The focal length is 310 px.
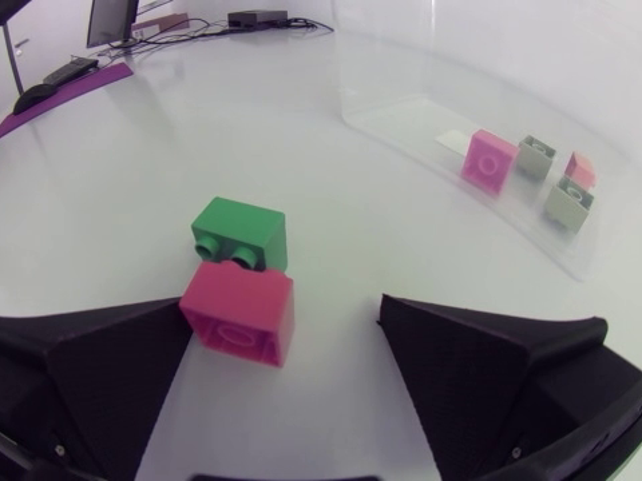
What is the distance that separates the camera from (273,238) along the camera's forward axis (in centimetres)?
11.1

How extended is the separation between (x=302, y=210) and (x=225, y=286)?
0.08 m

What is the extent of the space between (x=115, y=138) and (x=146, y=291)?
204 mm

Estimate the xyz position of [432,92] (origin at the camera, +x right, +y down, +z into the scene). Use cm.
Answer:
(12.9, -16.2, 29.6)

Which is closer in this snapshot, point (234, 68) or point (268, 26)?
point (234, 68)

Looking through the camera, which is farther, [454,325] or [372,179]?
[372,179]

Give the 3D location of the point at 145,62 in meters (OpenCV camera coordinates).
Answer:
(-0.385, -0.399, 0.509)

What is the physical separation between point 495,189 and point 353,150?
0.344 ft

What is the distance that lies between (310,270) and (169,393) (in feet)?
0.26

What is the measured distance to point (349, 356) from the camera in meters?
0.11

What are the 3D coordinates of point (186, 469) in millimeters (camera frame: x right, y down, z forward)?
(-43, 79, 74)

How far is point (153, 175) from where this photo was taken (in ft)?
0.61

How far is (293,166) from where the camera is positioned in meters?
0.20

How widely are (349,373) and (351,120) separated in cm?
20.7

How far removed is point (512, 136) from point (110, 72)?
0.74m

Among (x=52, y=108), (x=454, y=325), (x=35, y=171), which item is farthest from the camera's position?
(x=52, y=108)

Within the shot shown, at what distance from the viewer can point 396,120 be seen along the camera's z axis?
25.5cm

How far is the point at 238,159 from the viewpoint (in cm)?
20.1

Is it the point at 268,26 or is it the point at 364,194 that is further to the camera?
the point at 268,26

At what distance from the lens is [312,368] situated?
0.11m

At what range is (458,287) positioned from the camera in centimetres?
13.2

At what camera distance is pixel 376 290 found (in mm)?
131

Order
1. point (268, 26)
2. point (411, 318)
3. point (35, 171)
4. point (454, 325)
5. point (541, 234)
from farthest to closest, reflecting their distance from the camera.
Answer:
point (268, 26)
point (35, 171)
point (541, 234)
point (411, 318)
point (454, 325)
